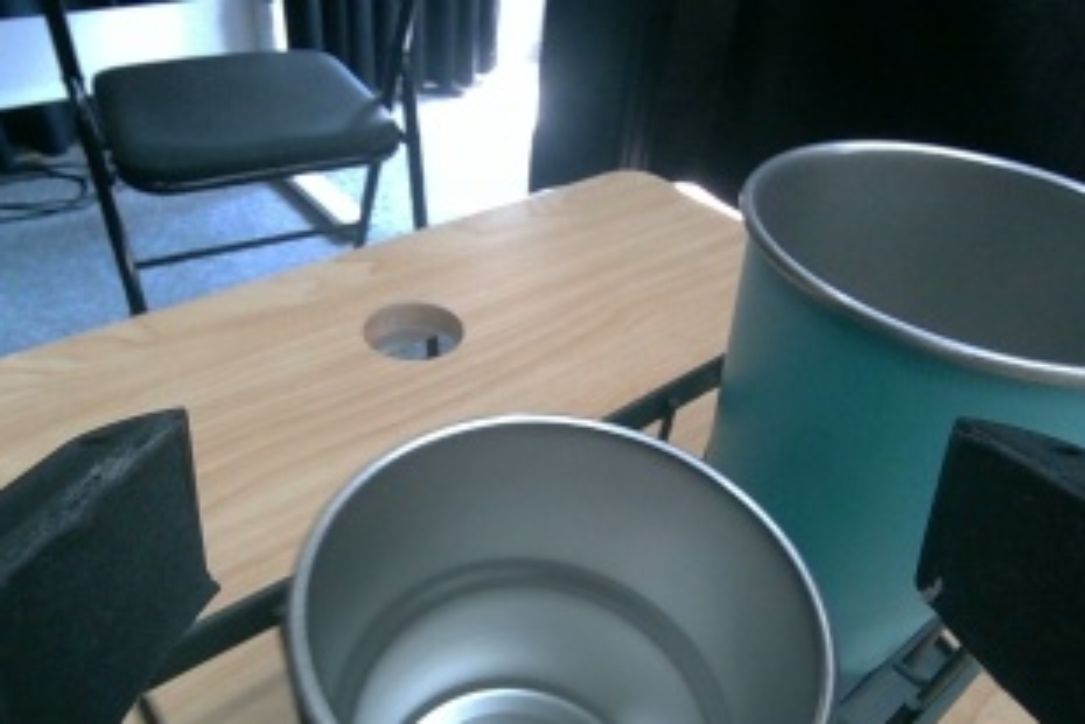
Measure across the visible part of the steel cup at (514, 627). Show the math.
Real size ≈ 8.1 cm
Endpoints: (285, 627), (827, 627)
Size in pixels = 827 - 285 = 542 px
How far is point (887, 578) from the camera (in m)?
0.159
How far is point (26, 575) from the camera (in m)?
0.061
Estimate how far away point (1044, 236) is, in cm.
16.6
